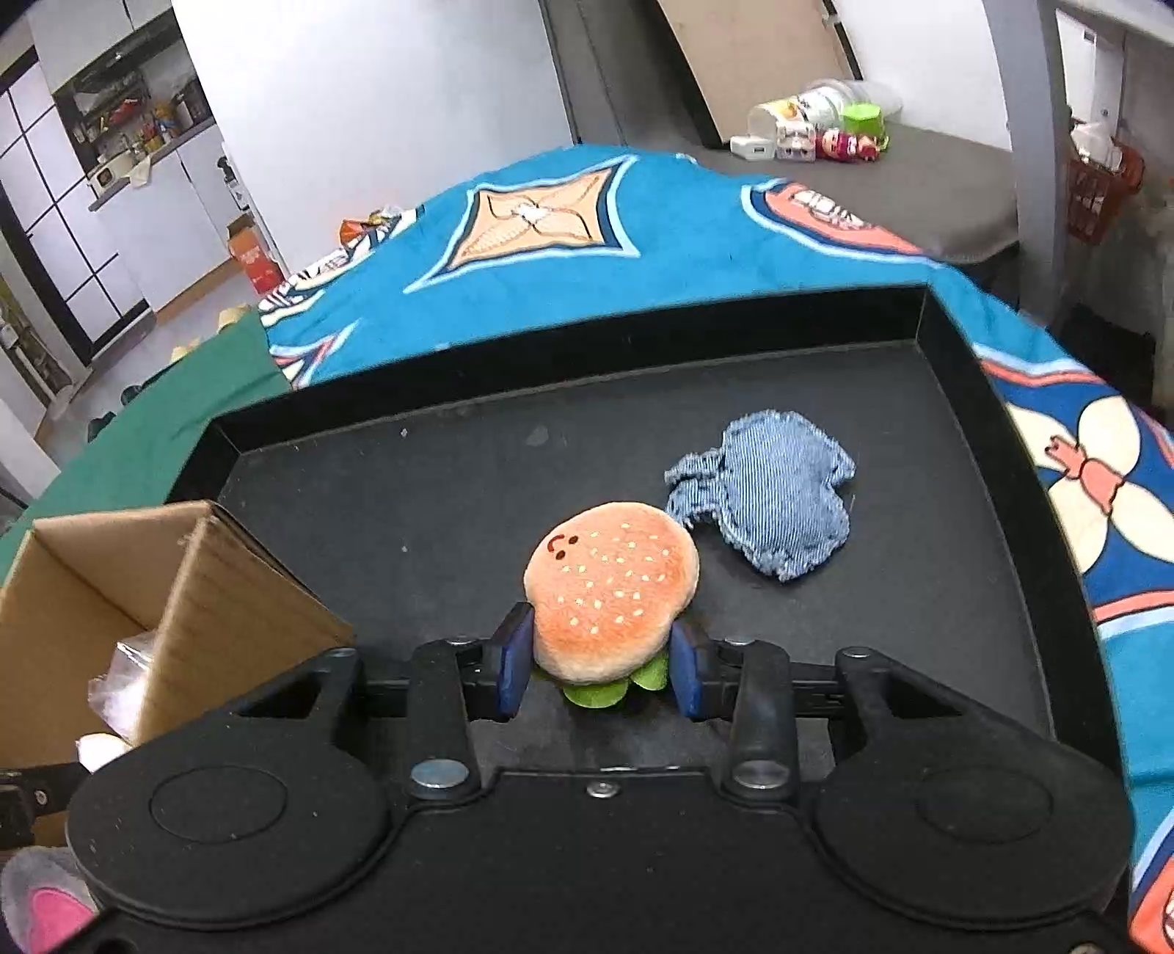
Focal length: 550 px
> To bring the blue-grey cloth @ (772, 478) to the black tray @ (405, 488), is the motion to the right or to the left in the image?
left
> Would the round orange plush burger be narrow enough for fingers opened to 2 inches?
yes
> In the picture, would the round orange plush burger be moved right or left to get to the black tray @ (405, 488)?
left
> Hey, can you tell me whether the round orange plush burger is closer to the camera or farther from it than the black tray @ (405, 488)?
closer
